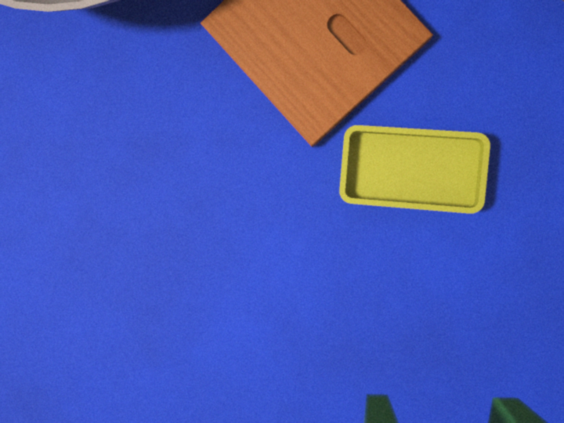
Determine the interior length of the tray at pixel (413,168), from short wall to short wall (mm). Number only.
61
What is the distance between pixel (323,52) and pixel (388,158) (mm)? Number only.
59
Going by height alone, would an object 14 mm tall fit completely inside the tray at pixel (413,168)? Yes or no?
No.
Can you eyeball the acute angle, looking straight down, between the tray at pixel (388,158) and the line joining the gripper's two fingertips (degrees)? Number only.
3
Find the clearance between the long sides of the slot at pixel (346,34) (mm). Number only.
10
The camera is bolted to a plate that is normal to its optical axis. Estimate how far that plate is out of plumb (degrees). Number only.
81
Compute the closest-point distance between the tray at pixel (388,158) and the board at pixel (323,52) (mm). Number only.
6
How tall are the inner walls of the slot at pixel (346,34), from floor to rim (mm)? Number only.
3
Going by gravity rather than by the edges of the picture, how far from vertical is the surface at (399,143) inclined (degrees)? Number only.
90
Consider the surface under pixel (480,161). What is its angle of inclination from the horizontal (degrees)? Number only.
82
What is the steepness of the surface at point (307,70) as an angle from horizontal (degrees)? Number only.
0
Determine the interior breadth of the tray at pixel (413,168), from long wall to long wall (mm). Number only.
32
